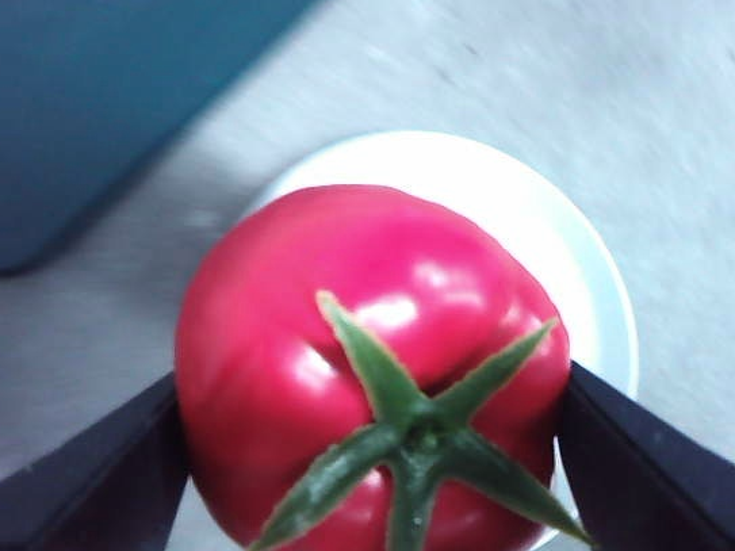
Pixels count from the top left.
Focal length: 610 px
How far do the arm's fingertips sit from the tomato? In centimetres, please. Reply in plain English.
Looks like 3.8 cm.
